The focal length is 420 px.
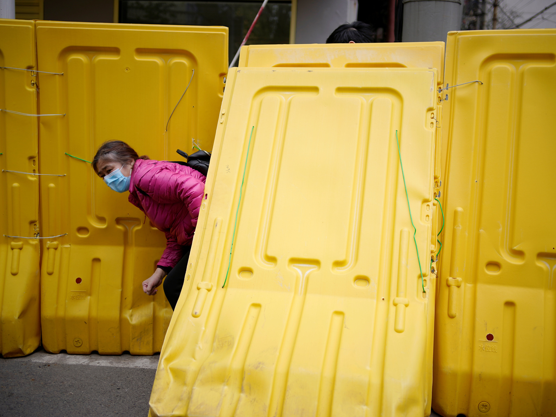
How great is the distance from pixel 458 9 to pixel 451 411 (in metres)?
3.46

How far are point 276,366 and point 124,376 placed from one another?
1420 millimetres

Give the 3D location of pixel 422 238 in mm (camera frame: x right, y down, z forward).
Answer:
(707, 144, 2013)

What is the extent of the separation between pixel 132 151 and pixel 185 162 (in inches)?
14.3

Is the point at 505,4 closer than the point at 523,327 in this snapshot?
No

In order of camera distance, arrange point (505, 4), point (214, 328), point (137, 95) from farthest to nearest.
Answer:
point (505, 4) → point (137, 95) → point (214, 328)

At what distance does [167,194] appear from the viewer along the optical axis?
7.60ft

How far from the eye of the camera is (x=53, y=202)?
2919 mm

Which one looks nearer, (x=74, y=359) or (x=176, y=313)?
(x=176, y=313)

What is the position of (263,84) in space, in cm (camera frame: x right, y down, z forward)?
(-8, -73, 243)

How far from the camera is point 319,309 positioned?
192 centimetres

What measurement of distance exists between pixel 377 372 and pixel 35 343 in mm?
2458

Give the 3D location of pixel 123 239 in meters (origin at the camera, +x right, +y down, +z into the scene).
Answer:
(-1.08, 0.22, 2.94)

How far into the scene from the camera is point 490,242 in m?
2.38

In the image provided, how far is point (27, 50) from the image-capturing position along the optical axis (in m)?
2.81

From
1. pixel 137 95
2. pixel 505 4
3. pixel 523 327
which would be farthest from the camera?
pixel 505 4

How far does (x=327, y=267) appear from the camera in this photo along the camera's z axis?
2014 mm

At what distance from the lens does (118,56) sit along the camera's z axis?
2.82 metres

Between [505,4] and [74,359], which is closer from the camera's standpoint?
[74,359]

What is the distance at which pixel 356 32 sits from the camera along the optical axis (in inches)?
124

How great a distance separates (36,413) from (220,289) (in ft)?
4.23

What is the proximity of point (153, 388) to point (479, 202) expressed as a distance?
1.99m

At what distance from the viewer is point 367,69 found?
2.36 meters
